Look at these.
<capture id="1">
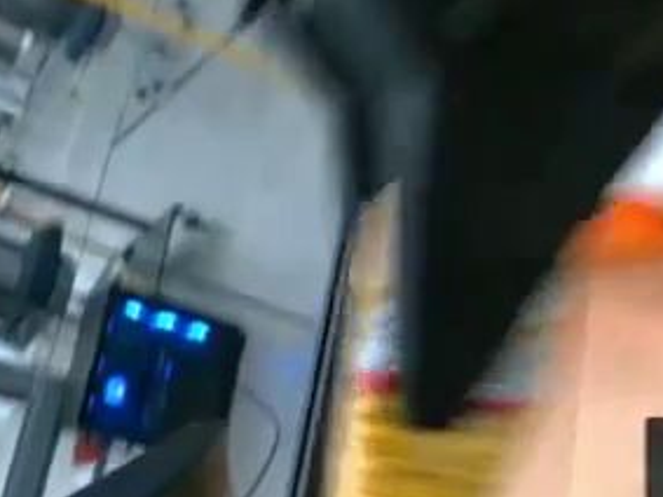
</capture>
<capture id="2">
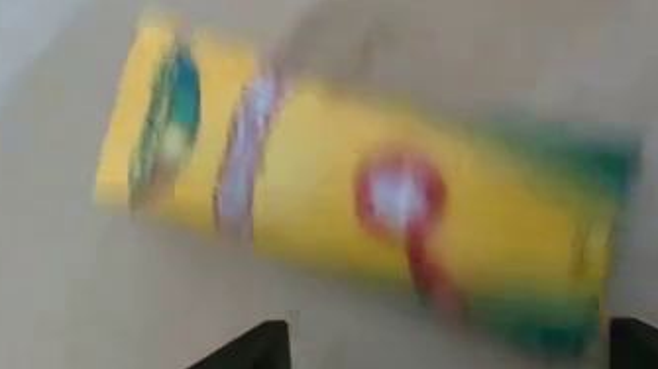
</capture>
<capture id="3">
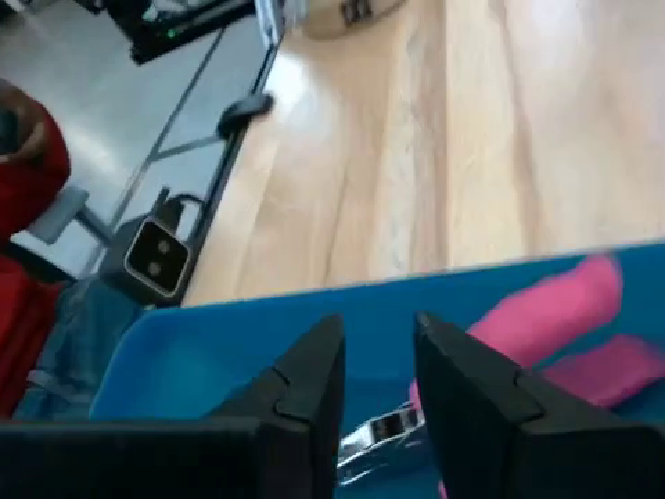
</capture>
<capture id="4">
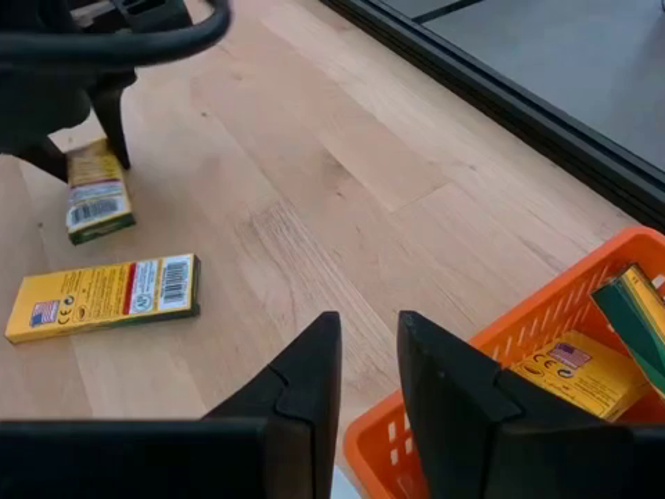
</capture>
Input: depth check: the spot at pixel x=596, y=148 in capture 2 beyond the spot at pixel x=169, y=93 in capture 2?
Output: No
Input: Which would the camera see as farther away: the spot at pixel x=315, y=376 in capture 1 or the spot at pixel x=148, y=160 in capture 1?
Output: Between the spot at pixel x=315, y=376 in capture 1 and the spot at pixel x=148, y=160 in capture 1, the more distant from the lens is the spot at pixel x=148, y=160 in capture 1.
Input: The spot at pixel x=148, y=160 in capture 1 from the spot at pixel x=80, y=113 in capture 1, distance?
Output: The straight-line distance between the spot at pixel x=148, y=160 in capture 1 and the spot at pixel x=80, y=113 in capture 1 is 0.80m.
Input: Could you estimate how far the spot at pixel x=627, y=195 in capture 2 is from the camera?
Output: The z-distance from the camera to the spot at pixel x=627, y=195 in capture 2 is 0.10m.
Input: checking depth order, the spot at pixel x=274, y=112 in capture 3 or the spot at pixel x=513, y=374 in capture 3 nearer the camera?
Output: Between the spot at pixel x=274, y=112 in capture 3 and the spot at pixel x=513, y=374 in capture 3, the one more in the foreground is the spot at pixel x=513, y=374 in capture 3.
